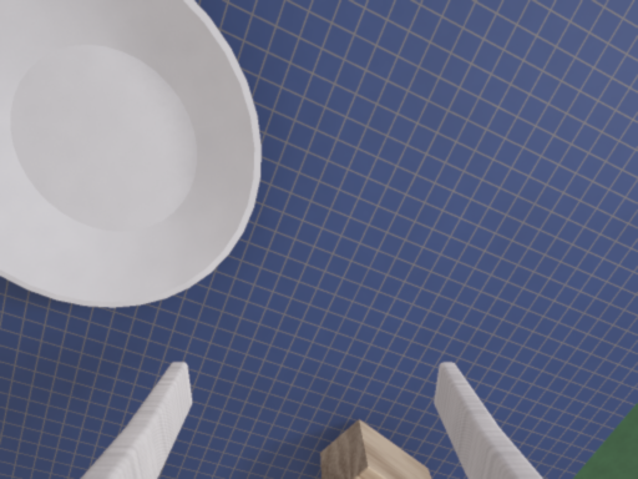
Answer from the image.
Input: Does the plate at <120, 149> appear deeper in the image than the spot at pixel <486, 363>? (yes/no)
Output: No.
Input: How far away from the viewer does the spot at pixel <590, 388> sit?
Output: About 23.2 cm.
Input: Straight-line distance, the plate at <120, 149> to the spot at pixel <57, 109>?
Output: About 3.2 cm.
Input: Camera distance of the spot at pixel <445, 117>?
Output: About 17.3 cm.
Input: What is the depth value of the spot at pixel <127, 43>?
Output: About 15.1 cm.
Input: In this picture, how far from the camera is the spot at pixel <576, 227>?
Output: About 19.5 cm.
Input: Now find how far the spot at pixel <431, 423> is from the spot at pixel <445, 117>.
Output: About 20.4 cm.
